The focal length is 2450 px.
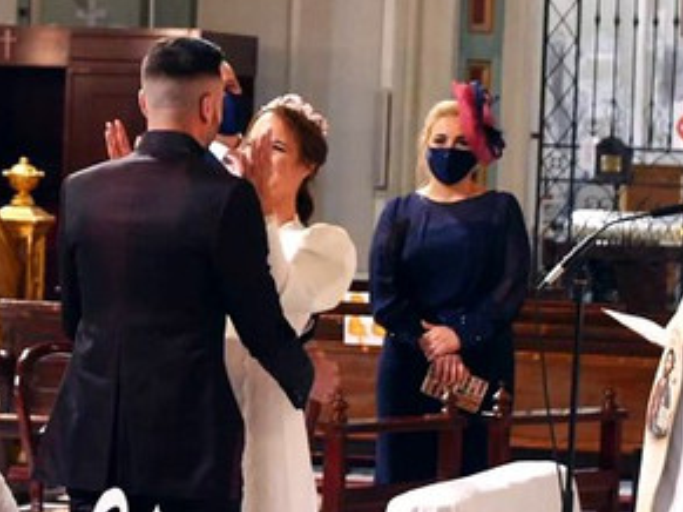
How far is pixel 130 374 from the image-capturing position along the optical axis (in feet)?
17.8

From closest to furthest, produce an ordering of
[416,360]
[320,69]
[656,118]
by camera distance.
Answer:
[416,360]
[320,69]
[656,118]

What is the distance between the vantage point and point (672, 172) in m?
17.7

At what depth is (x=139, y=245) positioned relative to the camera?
5.40 metres

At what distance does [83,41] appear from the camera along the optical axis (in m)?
15.2

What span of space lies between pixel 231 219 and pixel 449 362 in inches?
86.6

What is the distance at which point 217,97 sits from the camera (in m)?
5.44

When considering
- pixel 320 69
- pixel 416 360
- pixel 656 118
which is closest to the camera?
pixel 416 360

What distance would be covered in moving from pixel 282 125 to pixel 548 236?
36.6ft

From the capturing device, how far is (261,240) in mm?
5430

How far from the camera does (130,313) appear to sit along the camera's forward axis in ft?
17.8

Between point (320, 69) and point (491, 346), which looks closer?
point (491, 346)

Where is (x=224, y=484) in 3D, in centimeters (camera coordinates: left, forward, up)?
(26, 546, -51)

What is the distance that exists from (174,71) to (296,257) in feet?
3.09

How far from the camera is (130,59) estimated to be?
49.5 feet

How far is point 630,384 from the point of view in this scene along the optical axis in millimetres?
11827

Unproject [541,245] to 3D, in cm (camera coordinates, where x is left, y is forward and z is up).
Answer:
(-138, 1711, 8)

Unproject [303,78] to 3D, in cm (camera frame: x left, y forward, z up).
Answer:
(26, 1665, 121)

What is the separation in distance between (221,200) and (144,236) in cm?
19

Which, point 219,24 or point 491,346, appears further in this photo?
point 219,24

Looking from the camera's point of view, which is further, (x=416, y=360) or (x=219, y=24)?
(x=219, y=24)

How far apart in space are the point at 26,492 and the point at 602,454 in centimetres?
385

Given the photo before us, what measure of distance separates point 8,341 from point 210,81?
5.73 m
